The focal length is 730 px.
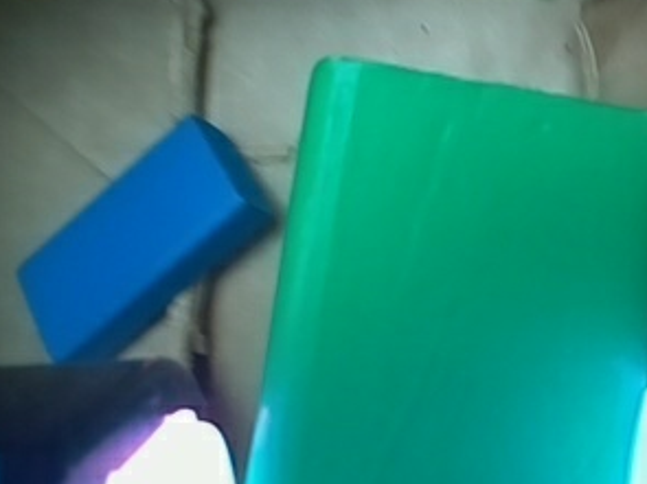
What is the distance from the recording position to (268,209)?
0.686 ft

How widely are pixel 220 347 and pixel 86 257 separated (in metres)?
0.047

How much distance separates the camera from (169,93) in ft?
0.737

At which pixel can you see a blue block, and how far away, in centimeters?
(139, 235), 20.5 centimeters

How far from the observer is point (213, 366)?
227 mm

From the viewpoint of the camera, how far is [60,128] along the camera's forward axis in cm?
22.9

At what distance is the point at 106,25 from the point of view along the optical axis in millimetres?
226

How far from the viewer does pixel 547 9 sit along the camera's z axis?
0.213 metres

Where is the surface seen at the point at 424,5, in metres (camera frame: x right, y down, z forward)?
(0.031, -0.073, 0.218)

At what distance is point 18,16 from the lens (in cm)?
22.9

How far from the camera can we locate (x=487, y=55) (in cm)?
21.6

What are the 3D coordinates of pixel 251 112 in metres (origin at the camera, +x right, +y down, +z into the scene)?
(-0.023, -0.040, 0.225)

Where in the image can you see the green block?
(466,360)
